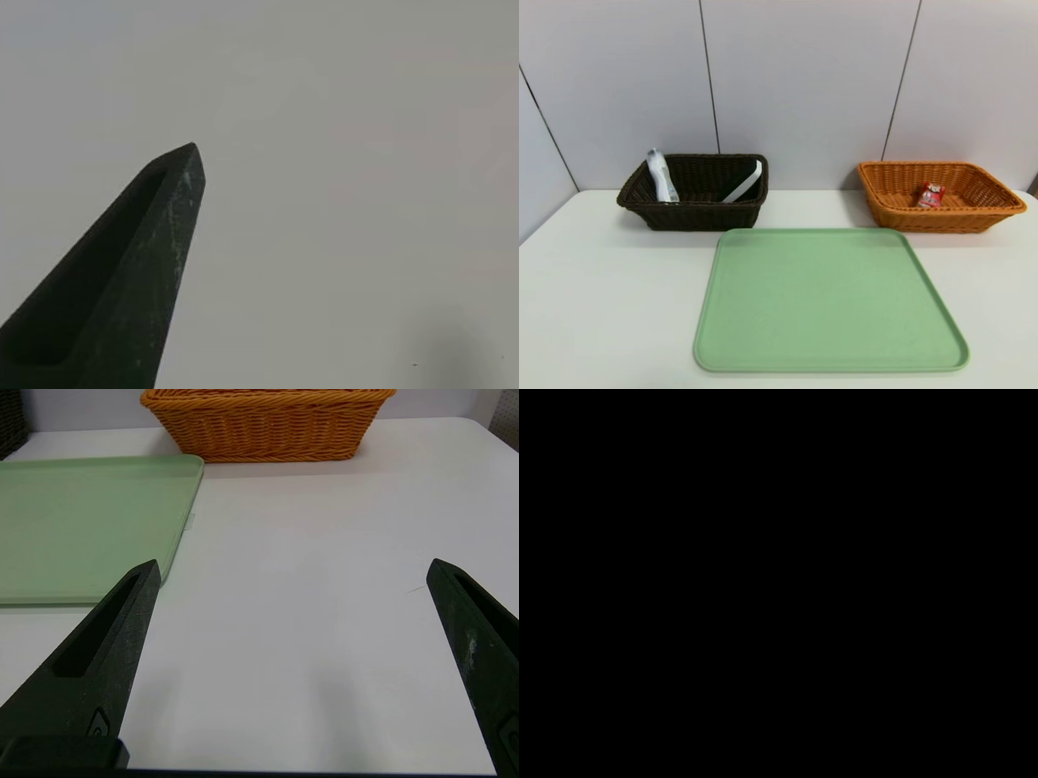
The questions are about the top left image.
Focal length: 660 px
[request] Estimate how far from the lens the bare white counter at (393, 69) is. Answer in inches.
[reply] The depth is 11.5 in.
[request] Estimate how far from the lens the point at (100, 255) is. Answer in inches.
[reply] The depth is 3.8 in.
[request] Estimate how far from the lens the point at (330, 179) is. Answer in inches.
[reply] The depth is 9.8 in.
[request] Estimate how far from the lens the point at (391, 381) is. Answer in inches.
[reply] The depth is 7.4 in.
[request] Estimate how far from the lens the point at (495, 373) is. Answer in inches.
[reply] The depth is 7.2 in.
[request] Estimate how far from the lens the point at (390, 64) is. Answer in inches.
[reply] The depth is 11.7 in.
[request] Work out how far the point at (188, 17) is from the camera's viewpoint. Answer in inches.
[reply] 13.9 in or so.
